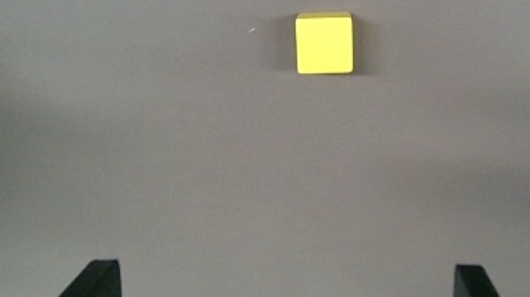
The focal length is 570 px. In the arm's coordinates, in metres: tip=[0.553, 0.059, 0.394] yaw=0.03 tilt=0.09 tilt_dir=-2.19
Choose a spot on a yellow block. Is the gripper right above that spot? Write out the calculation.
Yellow block: at (324, 32)
Where the gripper would land: (334, 67)
Error right in the image ≈ -0.009 m
Error up in the image ≈ 0.031 m
Image right, in the arm's axes = (cos(yaw), sin(yaw)) = (cos(0.03), sin(0.03)) = (1.000, 0.030)
Image up, in the arm's axes = (-sin(yaw), cos(yaw)) = (-0.030, 1.000)
Move = error right × image right + error up × image up = -0.009 × (1.000, 0.030) + 0.031 × (-0.030, 1.000) = (-0.010, 0.031) m
Goal = tip + move = (0.553, 0.059) + (-0.010, 0.031) = (0.543, 0.090) m
Distance to move = √((-0.010)² + 0.031²) = 0.033 m
Lined up (within 0.02 m)? 0.033 ≥ 0.02, so no
